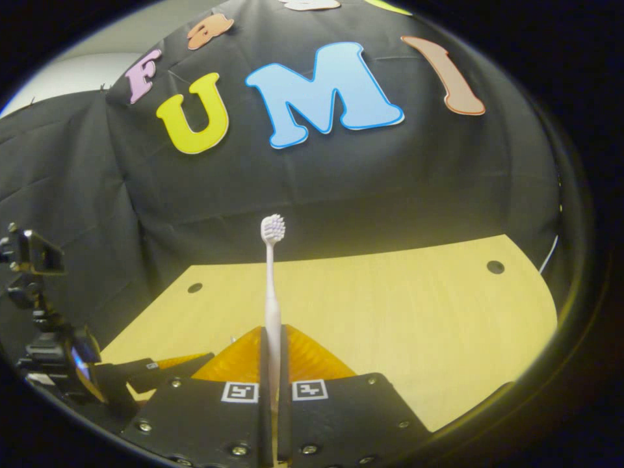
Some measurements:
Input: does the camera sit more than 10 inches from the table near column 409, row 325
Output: Yep.
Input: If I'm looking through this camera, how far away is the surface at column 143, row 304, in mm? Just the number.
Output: 754
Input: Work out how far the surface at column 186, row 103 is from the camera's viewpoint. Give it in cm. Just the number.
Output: 49.9
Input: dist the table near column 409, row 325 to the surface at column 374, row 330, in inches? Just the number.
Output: 2.8
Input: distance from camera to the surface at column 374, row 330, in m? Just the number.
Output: 0.349
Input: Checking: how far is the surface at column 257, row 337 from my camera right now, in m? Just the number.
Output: 0.117
